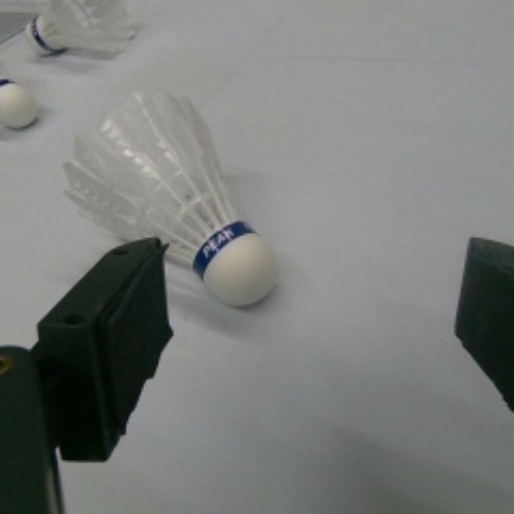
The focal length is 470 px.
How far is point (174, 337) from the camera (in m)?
0.16
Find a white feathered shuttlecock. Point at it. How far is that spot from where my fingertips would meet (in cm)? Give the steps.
Where the fingertips would meet: pixel (312, 284), depth: about 11.2 cm
White feathered shuttlecock: pixel (78, 24), depth: about 33.5 cm
Forward = object depth - fingertip depth = 33.5 - 11.2 = 22.3 cm
Right of the fingertips: about -15.2 cm
Down from the fingertips: about -17.5 cm
Straight-line distance = sqrt(forward^2 + right^2 + down^2) = sqrt(22.3^2 + (-15.2)^2 + (-17.5)^2) = 32.2 cm
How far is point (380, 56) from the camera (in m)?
0.28
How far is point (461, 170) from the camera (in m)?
0.20
